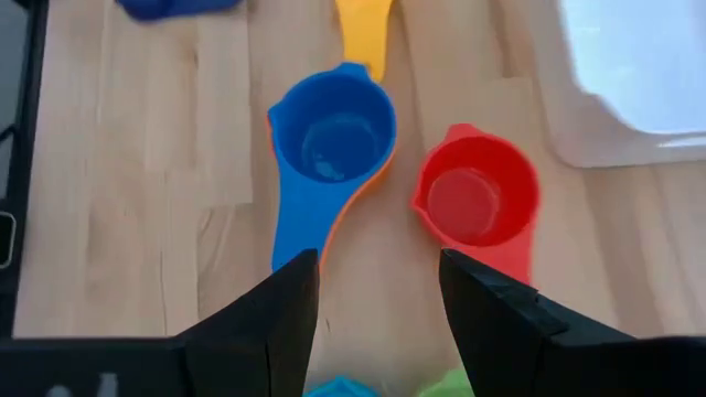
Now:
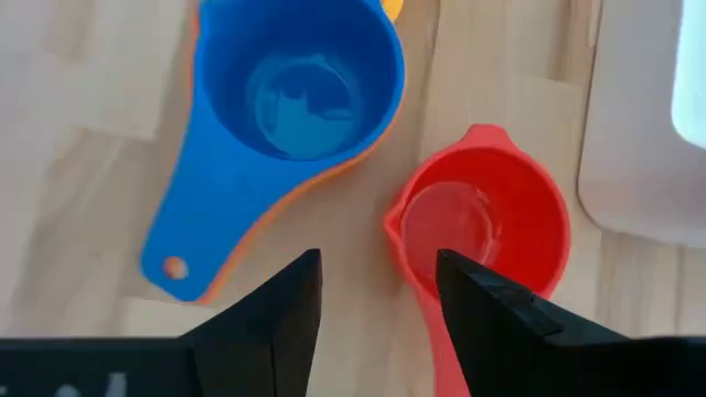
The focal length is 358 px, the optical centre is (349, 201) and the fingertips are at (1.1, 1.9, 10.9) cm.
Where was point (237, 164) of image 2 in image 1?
[314, 193]
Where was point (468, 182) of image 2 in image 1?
[462, 165]
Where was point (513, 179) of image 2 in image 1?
[489, 153]
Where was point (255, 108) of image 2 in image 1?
[312, 159]
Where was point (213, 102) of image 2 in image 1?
[292, 162]
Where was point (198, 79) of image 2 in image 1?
[279, 154]
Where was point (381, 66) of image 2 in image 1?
[380, 111]
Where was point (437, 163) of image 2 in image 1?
[433, 158]
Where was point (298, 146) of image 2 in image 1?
[344, 172]
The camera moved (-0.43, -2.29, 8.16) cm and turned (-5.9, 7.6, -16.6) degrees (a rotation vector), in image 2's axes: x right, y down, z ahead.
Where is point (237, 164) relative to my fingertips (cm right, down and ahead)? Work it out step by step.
Same point in image 1: (314, 193)
Lens distortion: small
With the camera's turn undone = (314, 193) rotated by (5.9, -7.6, 16.6) degrees = (275, 139)
Shift in x = 275 − 237 = 38 px
Pixels from centre = 275 − 349 = -74 px
Depth = (focal length × move right − pixels from centre × move ahead) ÷ shift = (358 × (-0.43) − (-74) × 8.16) ÷ 38 = (-153.94 − (-603.84)) ÷ 38 = 449.9 ÷ 38 = 11.8 cm
Right of the camera = (x − centre x) × depth ÷ focal length = (237 − 349) × 11.8 ÷ 358 = -3.7 cm
Down from the camera = (y − centre y) × depth ÷ focal length = (164 − 201) × 11.8 ÷ 358 = -1.2 cm
From the fingertips = (right, down, depth) − fingertips = (-3.7, -1.2, 11.8) − (1.1, 1.9, 10.9) = (-4.8, -3.1, 0.9) cm
Would closing now pinch that exact spot? no
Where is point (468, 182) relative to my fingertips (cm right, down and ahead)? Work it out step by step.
Same point in image 1: (462, 165)
Lens distortion: small
With the camera's turn undone = (462, 165) rotated by (5.9, -7.6, 16.6) degrees = (424, 156)
Shift in x = 424 − 468 = -44 px
Pixels from centre = 424 − 349 = 75 px
Depth = (focal length × move right − pixels from centre × move ahead) ÷ shift = (358 × (-0.43) − 75 × 8.16) ÷ (-44) = (-153.94 − 612) ÷ (-44) = -765.94 ÷ (-44) = 17.4 cm
Right of the camera = (x − centre x) × depth ÷ focal length = (468 − 349) × 17.4 ÷ 358 = 5.8 cm
Down from the camera = (y − centre y) × depth ÷ focal length = (182 − 201) × 17.4 ÷ 358 = -0.9 cm
From the fingertips = (right, down, depth) − fingertips = (5.8, -0.9, 17.4) − (1.1, 1.9, 10.9) = (4.7, -2.8, 6.5) cm
Would closing now pinch that exact spot? no
